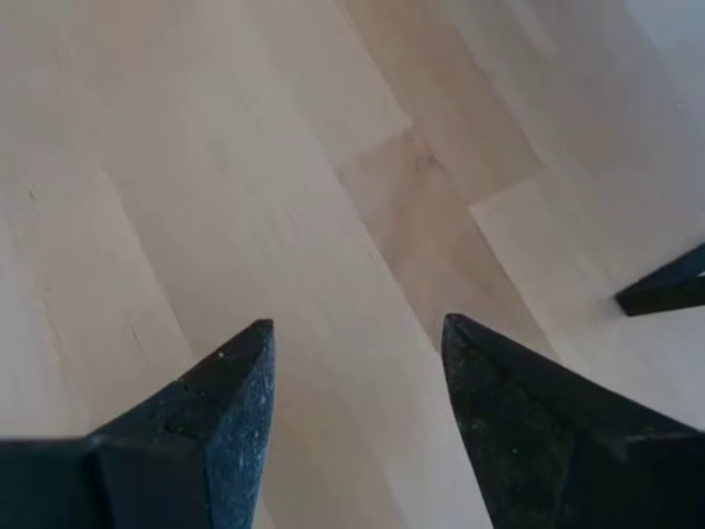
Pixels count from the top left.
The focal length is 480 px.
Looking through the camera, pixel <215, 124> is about 0.22 meters away.
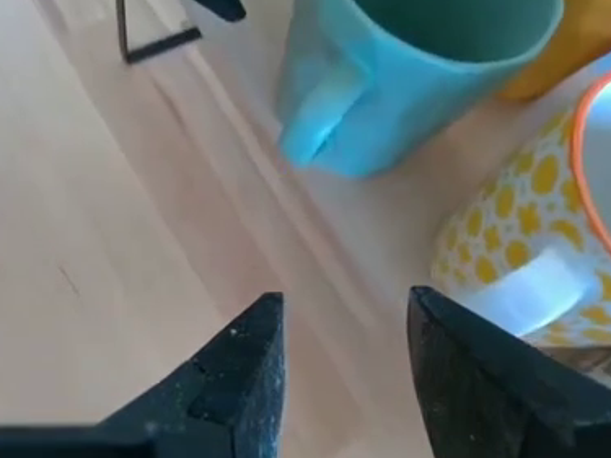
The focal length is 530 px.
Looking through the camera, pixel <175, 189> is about 0.38 meters away.
